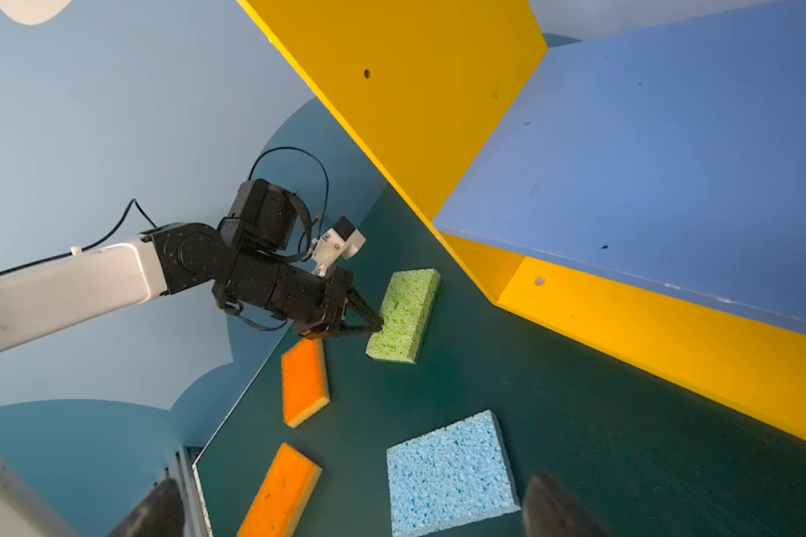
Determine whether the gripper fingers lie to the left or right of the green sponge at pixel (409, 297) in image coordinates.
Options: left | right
left

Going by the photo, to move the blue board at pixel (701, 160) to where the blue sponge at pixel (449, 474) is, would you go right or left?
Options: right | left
left

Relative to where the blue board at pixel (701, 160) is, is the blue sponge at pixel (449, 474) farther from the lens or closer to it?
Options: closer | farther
farther

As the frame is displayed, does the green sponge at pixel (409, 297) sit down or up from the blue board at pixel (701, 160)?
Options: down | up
down

